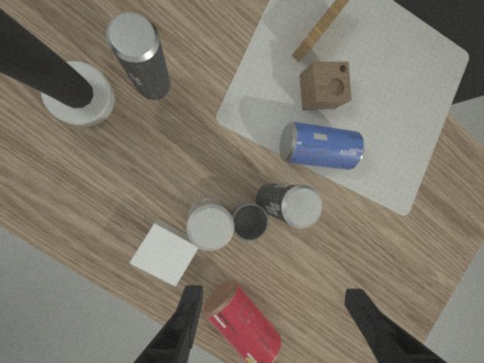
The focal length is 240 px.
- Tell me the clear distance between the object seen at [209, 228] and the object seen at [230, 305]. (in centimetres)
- approx. 8.7 cm
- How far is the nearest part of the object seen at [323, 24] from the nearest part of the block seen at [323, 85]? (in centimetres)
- approx. 2.1 cm
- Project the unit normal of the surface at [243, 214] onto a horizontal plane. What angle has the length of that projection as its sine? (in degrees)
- approx. 0 degrees
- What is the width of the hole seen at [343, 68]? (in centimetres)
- approx. 1.2 cm
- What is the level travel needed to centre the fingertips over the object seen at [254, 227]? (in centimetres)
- approx. 3.9 cm
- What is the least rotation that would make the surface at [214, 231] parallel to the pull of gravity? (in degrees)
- approx. 90 degrees
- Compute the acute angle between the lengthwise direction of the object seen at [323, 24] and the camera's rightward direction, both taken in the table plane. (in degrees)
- approx. 52 degrees
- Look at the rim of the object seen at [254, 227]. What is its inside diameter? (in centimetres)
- approx. 5.3 cm
